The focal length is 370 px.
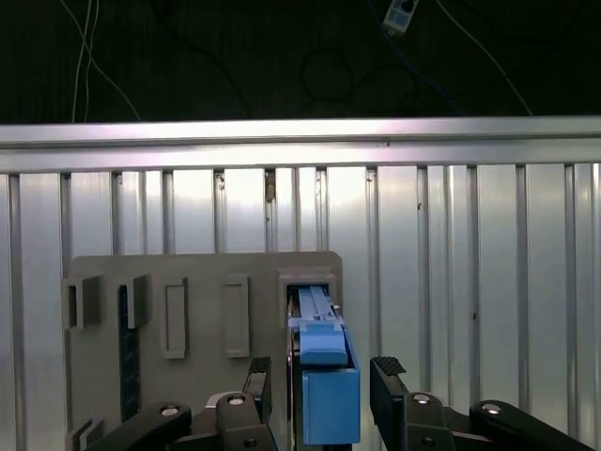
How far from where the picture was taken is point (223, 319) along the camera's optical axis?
28.0 cm

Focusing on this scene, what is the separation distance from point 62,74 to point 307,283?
1229mm

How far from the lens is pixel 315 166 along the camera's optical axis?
11.53 inches

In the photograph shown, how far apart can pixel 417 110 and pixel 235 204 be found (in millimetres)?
978

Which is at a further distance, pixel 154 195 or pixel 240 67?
pixel 240 67

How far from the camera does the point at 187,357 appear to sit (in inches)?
11.06

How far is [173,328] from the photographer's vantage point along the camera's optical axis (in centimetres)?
27.3

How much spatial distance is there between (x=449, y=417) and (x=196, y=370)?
21.6cm

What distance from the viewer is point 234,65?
1.106 m

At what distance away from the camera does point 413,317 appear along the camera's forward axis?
293mm

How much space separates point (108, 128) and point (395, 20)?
1.076 meters

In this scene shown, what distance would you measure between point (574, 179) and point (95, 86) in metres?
1.230

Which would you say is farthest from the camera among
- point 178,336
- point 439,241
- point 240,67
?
point 240,67

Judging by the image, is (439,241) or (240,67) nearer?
(439,241)

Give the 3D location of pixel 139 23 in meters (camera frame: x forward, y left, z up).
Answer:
(1.108, 0.477, 0.621)

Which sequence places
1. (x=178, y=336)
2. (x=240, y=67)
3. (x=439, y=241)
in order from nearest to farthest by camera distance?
(x=178, y=336)
(x=439, y=241)
(x=240, y=67)

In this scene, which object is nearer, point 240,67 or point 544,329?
point 544,329

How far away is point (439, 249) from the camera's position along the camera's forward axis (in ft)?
0.965

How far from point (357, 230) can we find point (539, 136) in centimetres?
16.3

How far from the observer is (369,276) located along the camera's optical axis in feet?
0.963

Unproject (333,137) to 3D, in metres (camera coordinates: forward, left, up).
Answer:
(0.291, -0.028, 0.072)

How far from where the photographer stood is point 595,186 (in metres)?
0.296

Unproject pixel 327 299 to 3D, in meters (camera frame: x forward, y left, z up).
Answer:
(0.213, -0.017, -0.040)
